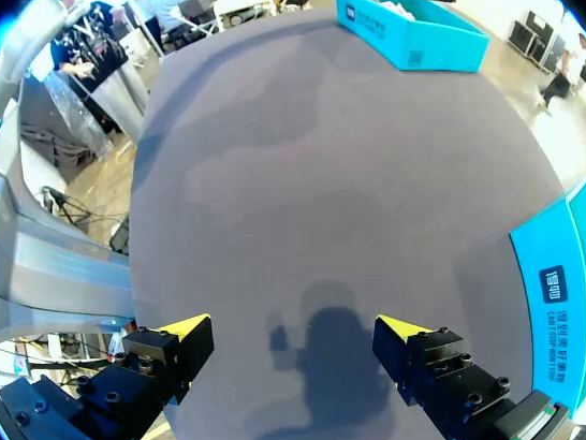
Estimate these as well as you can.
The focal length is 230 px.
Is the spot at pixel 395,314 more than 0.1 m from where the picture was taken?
yes
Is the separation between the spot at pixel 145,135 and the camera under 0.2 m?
no
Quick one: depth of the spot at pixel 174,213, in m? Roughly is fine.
0.35 m
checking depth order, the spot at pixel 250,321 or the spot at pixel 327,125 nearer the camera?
the spot at pixel 250,321
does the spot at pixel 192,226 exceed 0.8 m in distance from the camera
no
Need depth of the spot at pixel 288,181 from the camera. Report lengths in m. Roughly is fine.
0.33 m
